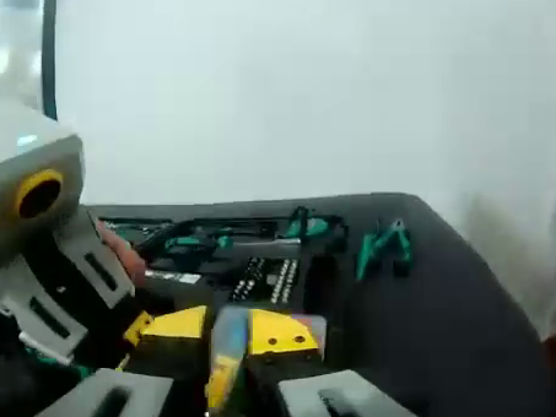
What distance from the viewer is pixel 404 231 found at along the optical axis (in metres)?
0.365

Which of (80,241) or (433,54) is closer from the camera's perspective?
(80,241)

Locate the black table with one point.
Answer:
(454, 302)

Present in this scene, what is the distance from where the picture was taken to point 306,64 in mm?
558

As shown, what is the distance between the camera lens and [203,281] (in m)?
0.260

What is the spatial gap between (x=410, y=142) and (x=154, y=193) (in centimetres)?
75.5

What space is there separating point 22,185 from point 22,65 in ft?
3.897

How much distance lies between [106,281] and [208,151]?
0.602m

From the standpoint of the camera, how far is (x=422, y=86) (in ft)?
1.690

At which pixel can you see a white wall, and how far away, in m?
[332, 44], 0.529 m

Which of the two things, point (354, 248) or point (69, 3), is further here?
point (69, 3)

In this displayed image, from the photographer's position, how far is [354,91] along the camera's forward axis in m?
0.558

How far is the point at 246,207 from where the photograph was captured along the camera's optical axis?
60.9 cm

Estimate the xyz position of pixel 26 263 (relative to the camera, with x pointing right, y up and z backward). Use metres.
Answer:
(-0.123, -0.032, -0.082)

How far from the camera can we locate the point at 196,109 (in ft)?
2.118

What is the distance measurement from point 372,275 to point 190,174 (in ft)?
1.919

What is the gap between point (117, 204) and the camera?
806 mm

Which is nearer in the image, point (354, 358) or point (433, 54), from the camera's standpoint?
point (354, 358)

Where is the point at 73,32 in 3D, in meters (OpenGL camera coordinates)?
(-0.793, 0.717, -0.615)
